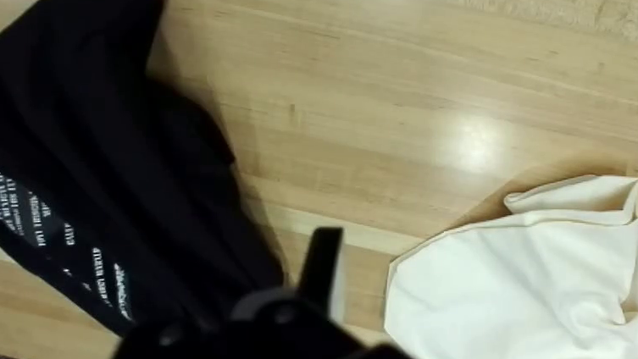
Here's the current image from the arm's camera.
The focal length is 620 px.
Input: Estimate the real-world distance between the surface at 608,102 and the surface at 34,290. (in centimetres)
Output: 61.4 centimeters
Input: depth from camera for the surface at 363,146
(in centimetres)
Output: 49.3 centimeters
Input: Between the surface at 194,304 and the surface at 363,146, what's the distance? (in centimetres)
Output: 20.8 centimeters
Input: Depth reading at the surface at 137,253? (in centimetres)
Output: 54.2 centimeters
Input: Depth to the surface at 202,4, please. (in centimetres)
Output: 46.2 centimeters
